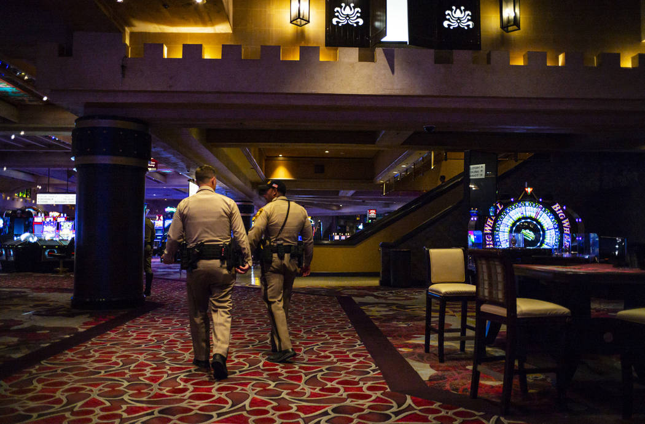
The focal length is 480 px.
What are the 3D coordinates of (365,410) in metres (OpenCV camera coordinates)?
(0.27, 1.24, 3.03)

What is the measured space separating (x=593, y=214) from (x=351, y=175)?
8766 millimetres

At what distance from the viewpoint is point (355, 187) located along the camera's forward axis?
18766 mm

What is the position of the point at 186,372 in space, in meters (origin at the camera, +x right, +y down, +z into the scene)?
(-1.08, 1.28, 3.86)

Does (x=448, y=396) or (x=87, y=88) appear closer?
(x=448, y=396)

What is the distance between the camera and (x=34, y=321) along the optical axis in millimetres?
6137

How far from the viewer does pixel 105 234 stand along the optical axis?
22.8ft

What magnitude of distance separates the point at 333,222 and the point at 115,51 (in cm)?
3515

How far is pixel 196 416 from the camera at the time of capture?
9.46ft

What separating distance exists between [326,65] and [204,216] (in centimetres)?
362

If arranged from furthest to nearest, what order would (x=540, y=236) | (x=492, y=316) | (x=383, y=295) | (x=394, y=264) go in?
1. (x=394, y=264)
2. (x=383, y=295)
3. (x=540, y=236)
4. (x=492, y=316)

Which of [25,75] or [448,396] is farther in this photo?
[25,75]

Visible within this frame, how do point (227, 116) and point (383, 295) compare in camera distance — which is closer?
point (227, 116)

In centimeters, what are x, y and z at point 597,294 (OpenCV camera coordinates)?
(260, 77, 458)

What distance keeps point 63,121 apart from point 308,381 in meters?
9.04

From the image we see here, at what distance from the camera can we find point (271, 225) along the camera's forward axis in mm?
4328

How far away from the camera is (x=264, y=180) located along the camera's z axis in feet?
58.9

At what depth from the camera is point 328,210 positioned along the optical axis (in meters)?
32.2

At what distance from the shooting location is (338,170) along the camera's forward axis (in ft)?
60.0

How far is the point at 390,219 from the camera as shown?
13.8 meters

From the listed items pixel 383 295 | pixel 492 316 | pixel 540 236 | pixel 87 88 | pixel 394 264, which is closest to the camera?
pixel 492 316

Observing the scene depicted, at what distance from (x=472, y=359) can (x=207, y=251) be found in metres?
2.56

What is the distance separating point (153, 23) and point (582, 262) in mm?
5970
